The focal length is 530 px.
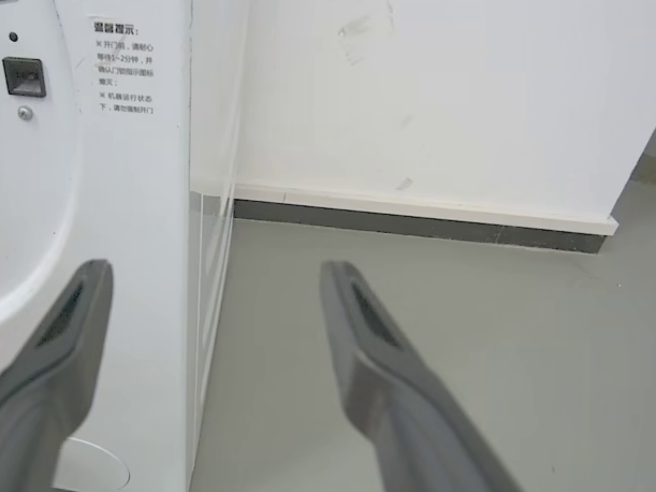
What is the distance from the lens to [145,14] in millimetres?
247

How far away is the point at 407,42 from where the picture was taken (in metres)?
0.858

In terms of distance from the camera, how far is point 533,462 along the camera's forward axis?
0.717 meters

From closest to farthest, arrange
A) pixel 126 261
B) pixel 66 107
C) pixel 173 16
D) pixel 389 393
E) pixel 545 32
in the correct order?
pixel 389 393, pixel 173 16, pixel 66 107, pixel 126 261, pixel 545 32

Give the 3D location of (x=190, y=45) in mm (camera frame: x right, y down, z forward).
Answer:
(-69, -102, 261)

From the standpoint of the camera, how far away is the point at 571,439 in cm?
75.5

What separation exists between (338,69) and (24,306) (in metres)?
0.660

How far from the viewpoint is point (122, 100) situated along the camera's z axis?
0.890ft

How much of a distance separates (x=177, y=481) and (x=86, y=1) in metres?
0.452

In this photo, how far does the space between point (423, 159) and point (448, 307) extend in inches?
10.05

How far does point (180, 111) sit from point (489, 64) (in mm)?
712

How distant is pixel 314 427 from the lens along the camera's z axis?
0.697 meters

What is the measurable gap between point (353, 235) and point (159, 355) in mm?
683

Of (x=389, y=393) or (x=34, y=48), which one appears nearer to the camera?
(x=389, y=393)

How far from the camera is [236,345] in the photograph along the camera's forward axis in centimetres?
78.5

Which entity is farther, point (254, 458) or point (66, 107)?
point (254, 458)

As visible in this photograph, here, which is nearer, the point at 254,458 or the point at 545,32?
the point at 254,458

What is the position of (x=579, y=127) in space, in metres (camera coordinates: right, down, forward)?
(0.390, -0.189, 0.945)

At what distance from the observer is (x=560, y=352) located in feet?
2.884

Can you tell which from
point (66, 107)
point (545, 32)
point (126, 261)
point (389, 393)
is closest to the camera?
point (389, 393)

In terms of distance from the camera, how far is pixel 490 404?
0.779 metres

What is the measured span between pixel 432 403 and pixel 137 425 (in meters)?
0.436

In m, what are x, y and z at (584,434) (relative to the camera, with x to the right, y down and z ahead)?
(0.323, 0.243, 0.765)
